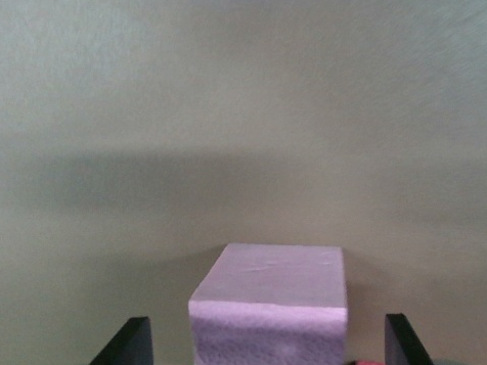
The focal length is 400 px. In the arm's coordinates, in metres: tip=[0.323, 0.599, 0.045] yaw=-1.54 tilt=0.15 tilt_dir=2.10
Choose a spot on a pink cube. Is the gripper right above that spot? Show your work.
Pink cube: pixel (268, 333)
Spot straight below the gripper: (270, 320)
Gap right in the picture: about 0.003 m
Gap up in the picture: about 0.003 m
Picture right, in the arm's axes = (cos(yaw), sin(yaw)) = (cos(-1.54), sin(-1.54)) = (0.031, -1.000)
Picture up, in the arm's axes = (-sin(yaw), cos(yaw)) = (1.000, 0.031)
Move = gap right * picture right + gap up * picture up = 0.003 * (0.031, -1.000) + 0.003 * (1.000, 0.031) = (0.003, -0.003) m
Goal = tip + move = (0.323, 0.599) + (0.003, -0.003) = (0.326, 0.596) m
Length of the move = sqrt(0.003^2 + (-0.003)^2) = 0.004 m
Lined up (within 0.02 m)? 0.004 < 0.02, so yes
